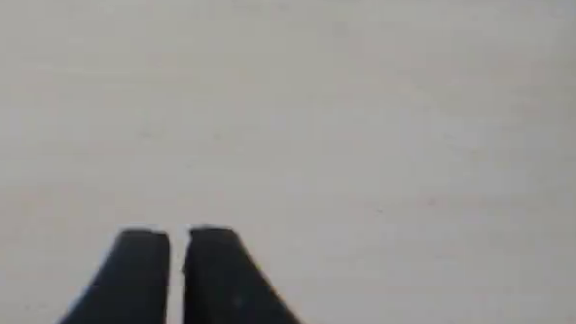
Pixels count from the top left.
distance between the surface at column 90, row 54 and the surface at column 260, row 289	48.6 centimeters
less depth (the surface at column 260, row 289 vs the surface at column 407, row 160)	the surface at column 260, row 289
the surface at column 212, row 78 → the surface at column 407, row 160 length	13.5 centimeters
distance camera to the surface at column 90, row 54	56.1 centimeters
the surface at column 523, row 163 z-depth	53.8 centimeters
the surface at column 212, row 78 distance to camera	56.4 centimeters
the surface at column 237, row 40 depth (from camera)	61.7 centimeters
the surface at column 116, row 97 distance from viewpoint	52.2 centimeters
